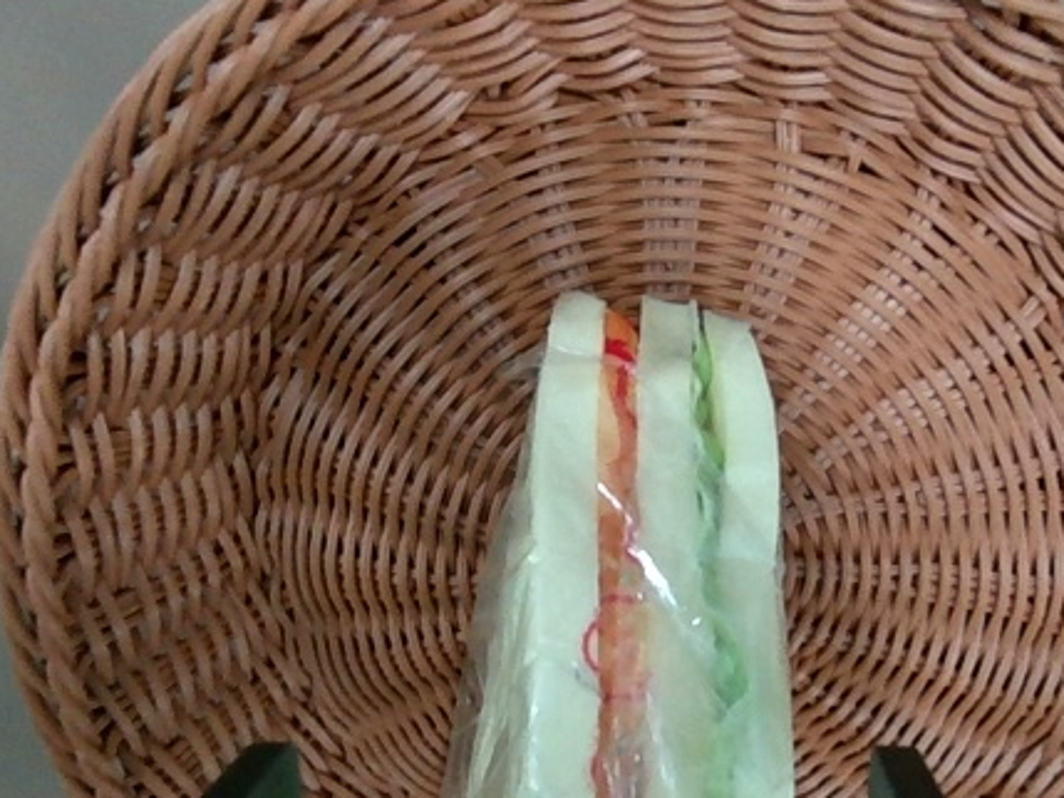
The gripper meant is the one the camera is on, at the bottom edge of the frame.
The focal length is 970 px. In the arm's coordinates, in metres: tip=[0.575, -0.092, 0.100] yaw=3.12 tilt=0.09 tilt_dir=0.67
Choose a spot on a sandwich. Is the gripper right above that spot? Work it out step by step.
Sandwich: at (636, 712)
Spot straight below the gripper: (592, 759)
Gap right in the picture ≈ 0.008 m
Gap up in the picture ≈ 0.008 m
Picture right, in the arm's axes = (cos(yaw), sin(yaw)) = (cos(3.12), sin(3.12)) = (-1.000, 0.022)
Picture up, in the arm's axes = (-sin(yaw), cos(yaw)) = (-0.022, -1.000)
Move = gap right × picture right + gap up × picture up = 0.008 × (-1.000, 0.022) + 0.008 × (-0.022, -1.000) = (-0.008, -0.008) m
Target = tip + move = (0.575, -0.092) + (-0.008, -0.008) = (0.567, -0.100) m
Length of the move = √((-0.008)² + (-0.008)²) = 0.011 m
Lined up (within 0.02 m)? 0.011 < 0.02, so yes
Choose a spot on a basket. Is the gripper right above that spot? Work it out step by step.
Basket: at (1052, 340)
Spot straight below the gripper: (592, 759)
Gap right in the picture ≈ 0.100 m
Gap up in the picture ≈ 0.062 m
Picture right, in the arm's axes = (cos(yaw), sin(yaw)) = (cos(3.12), sin(3.12)) = (-1.000, 0.022)
Picture up, in the arm's axes = (-sin(yaw), cos(yaw)) = (-0.022, -1.000)
Move = gap right × picture right + gap up × picture up = 0.100 × (-1.000, 0.022) + 0.062 × (-0.022, -1.000) = (-0.101, -0.060) m
Target = tip + move = (0.575, -0.092) + (-0.101, -0.060) = (0.474, -0.152) m
Length of the move = √((-0.101)² + (-0.060)²) = 0.117 m
Lined up (within 0.02 m)? 0.117 ≥ 0.02, so no
